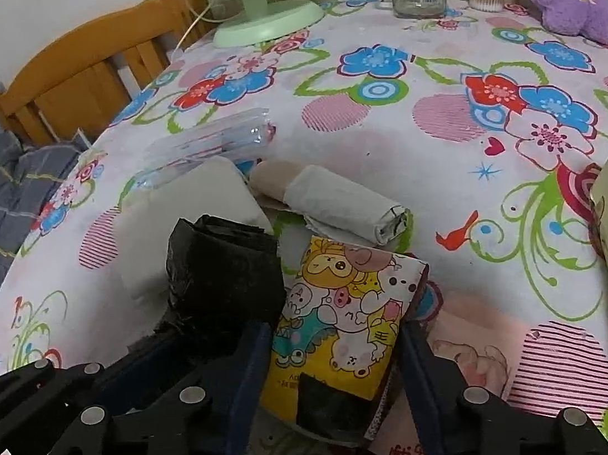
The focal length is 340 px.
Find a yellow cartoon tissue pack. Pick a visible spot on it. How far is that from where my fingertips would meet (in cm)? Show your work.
Where the fingertips would meet: pixel (336, 338), depth ≈ 12.9 cm
Yellow cartoon tissue pack: pixel (350, 295), depth ≈ 12.2 cm
Forward = object depth − fingertip depth = 12.2 − 12.9 = -0.7 cm
Right of the fingertips ≈ 0.5 cm
Down from the fingertips ≈ -1.8 cm
Distance = √(forward² + right² + down²) = √((-0.7)² + 0.5² + (-1.8)²) = 2.0 cm
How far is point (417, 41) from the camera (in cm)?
31.9
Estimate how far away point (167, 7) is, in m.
0.469
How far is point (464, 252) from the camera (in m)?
0.159
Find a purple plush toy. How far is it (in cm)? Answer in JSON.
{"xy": [573, 0], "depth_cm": 27.9}
